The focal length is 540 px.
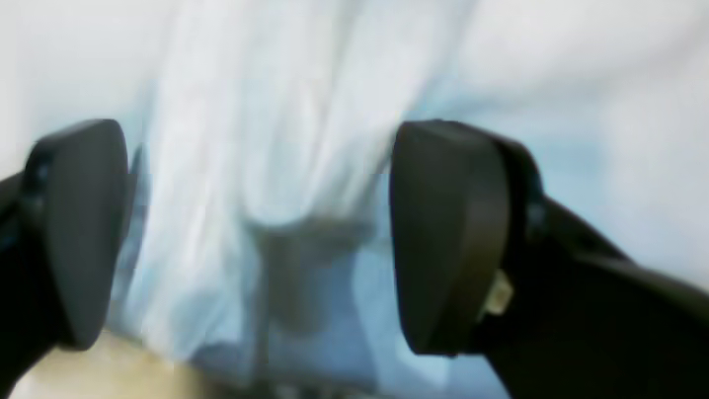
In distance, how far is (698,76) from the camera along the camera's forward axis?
0.18 m

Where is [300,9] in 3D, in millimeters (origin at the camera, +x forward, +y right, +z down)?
(141, -15, -51)

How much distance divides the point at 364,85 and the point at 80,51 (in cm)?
7.5

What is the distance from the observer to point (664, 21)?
17.2 cm

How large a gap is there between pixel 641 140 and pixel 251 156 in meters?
0.12

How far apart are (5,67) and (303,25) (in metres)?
0.08

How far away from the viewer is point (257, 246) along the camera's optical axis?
142 millimetres

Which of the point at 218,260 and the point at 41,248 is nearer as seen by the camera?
the point at 41,248

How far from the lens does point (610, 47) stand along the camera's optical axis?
0.550 ft

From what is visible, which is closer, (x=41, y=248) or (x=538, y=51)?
(x=41, y=248)

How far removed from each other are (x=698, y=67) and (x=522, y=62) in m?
0.06

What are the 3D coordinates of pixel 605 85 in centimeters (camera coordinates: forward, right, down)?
(16.8, 7.2, -3.4)

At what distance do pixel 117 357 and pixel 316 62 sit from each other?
9.6 centimetres

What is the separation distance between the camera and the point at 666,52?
0.567 feet

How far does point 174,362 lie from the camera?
0.467ft

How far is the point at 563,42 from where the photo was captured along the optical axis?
16.3 cm

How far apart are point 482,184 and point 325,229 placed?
2.83 inches

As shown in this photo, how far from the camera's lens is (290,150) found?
14.2cm

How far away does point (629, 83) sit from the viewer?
0.17 m

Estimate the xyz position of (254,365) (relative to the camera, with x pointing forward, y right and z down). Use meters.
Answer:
(0.148, -0.028, 0.046)

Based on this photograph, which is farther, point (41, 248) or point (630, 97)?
point (630, 97)
